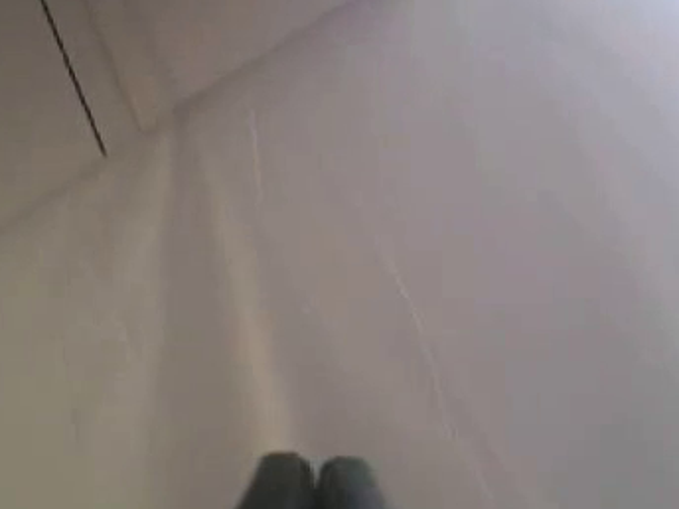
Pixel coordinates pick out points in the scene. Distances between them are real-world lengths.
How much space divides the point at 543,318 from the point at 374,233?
10.3 centimetres

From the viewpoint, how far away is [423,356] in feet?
1.701

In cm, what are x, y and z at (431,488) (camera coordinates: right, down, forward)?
(4.6, 11.8, 49.3)

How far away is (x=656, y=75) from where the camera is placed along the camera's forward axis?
55.2 cm

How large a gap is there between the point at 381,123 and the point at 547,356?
0.162 m

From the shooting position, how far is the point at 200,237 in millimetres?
553

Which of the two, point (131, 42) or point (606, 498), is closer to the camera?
point (606, 498)

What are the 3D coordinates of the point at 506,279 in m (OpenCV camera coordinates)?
(0.090, 0.013, 0.526)

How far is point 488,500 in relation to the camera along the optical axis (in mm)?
492

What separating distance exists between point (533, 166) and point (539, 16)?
0.094 m

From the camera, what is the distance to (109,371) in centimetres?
53.2

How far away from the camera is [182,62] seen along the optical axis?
23.29 inches

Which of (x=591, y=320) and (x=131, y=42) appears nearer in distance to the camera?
(x=591, y=320)

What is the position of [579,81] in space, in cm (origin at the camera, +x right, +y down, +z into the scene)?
(13.5, -9.8, 55.5)

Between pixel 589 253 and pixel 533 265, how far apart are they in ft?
0.098

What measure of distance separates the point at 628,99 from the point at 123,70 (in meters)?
0.299

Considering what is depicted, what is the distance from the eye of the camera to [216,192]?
0.558 metres

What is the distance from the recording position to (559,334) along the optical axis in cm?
51.5

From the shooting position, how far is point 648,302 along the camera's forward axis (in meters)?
0.516
